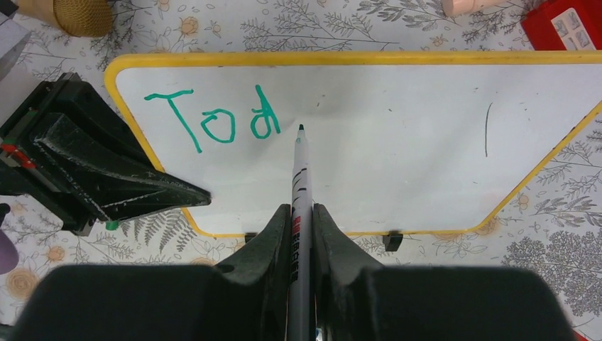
viewer distance to point (91, 88) - 208 mm
closer: point (261, 198) or point (390, 255) - point (261, 198)
range to point (343, 255) - 86 mm
point (520, 133) distance to camera - 207 mm
Euclidean point (390, 255)–point (261, 198) - 179 mm
point (520, 133) → point (343, 255) length - 189 mm
camera-to-point (581, 206) distance - 347 mm
